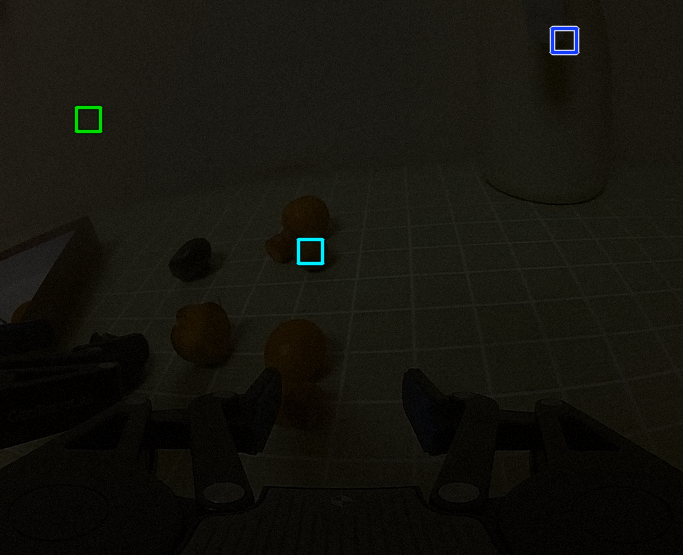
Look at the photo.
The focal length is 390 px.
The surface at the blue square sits 23 cm from the camera.
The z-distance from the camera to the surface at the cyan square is 28 cm.
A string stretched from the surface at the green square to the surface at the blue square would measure 58 cm.
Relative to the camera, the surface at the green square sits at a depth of 45 cm.
